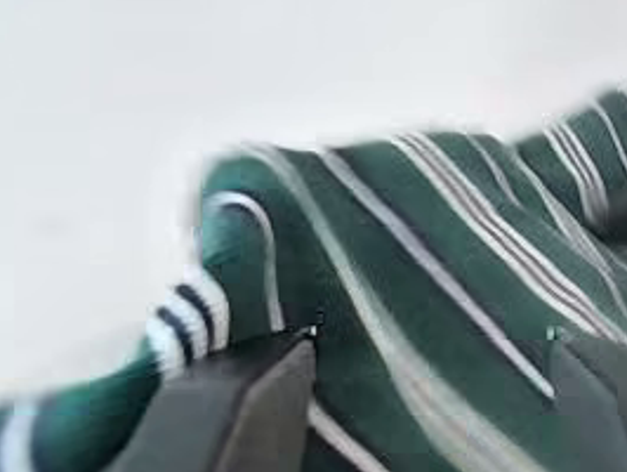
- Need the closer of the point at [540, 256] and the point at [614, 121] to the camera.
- the point at [540, 256]
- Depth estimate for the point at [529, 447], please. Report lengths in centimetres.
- about 11.5 centimetres
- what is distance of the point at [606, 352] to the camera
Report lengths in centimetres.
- about 8.2 centimetres
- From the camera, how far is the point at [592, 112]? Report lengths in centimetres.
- about 24.7 centimetres
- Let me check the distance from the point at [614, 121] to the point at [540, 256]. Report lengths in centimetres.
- about 9.6 centimetres
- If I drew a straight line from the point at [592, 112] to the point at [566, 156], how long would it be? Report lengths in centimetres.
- about 3.3 centimetres
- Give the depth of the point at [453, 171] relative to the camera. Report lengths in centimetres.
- about 18.5 centimetres
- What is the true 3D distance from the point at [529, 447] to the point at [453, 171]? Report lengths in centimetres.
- about 8.8 centimetres
